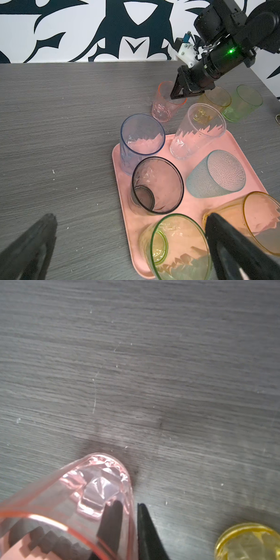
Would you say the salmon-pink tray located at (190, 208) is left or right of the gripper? Right.
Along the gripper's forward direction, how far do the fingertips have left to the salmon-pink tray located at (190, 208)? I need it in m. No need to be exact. 0.19 m.
